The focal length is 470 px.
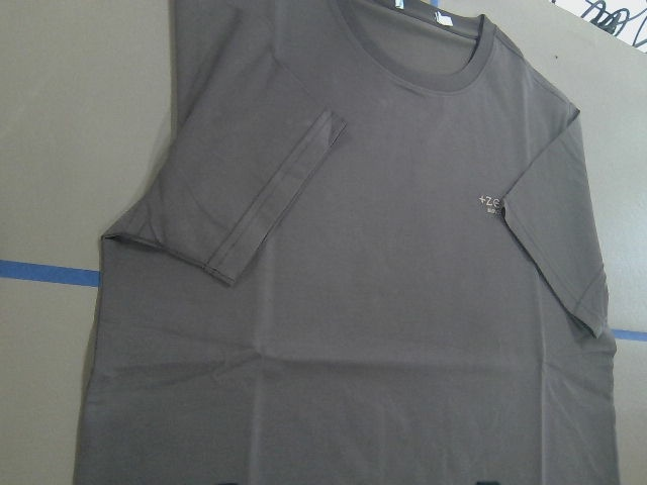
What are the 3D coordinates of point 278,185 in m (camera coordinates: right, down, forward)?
(-0.035, -0.046, 0.364)

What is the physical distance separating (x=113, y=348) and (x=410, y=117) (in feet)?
1.04

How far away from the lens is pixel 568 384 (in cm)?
46.7

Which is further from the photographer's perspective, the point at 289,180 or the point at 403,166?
the point at 403,166

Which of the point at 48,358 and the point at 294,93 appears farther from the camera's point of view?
the point at 294,93

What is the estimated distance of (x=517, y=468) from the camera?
1.368 feet

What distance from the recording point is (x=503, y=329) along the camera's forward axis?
441 millimetres

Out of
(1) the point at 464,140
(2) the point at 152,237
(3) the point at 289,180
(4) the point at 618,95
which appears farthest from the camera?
(4) the point at 618,95

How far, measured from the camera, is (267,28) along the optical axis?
0.39 metres

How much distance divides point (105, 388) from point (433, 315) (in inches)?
10.19

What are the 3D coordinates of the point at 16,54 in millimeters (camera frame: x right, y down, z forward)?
(-197, -123, 299)

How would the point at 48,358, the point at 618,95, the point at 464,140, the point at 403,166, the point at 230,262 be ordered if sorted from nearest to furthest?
the point at 48,358
the point at 230,262
the point at 403,166
the point at 464,140
the point at 618,95

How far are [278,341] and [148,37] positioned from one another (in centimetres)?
23.9

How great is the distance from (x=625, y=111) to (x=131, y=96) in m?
0.60

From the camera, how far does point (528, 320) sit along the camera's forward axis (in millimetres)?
457

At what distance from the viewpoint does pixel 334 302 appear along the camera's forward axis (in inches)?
14.38

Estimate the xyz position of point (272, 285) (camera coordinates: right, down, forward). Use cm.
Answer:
(-3.8, 3.0, 34.5)

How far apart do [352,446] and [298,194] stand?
0.640 feet

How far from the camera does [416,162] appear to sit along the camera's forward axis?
432 millimetres

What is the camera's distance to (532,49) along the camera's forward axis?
1.790 feet

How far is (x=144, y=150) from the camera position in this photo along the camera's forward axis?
0.32 metres

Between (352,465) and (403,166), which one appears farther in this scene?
(403,166)
